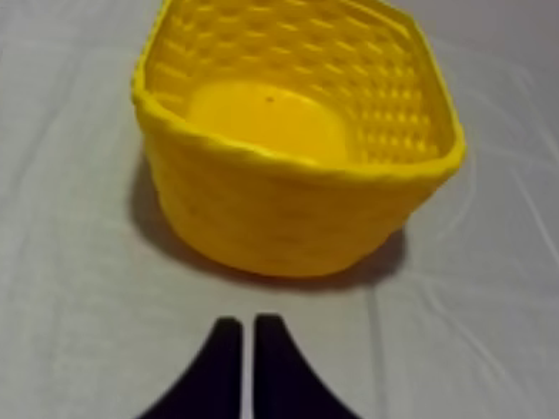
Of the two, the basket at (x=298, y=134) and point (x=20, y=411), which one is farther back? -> Probably the basket at (x=298, y=134).
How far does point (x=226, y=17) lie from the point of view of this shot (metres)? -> 0.405m from the camera.
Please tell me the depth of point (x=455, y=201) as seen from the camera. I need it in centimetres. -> The camera is 42.3cm from point (x=455, y=201).
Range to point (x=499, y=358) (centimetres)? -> Roughly 32.8cm.
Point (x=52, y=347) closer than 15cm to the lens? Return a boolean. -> False
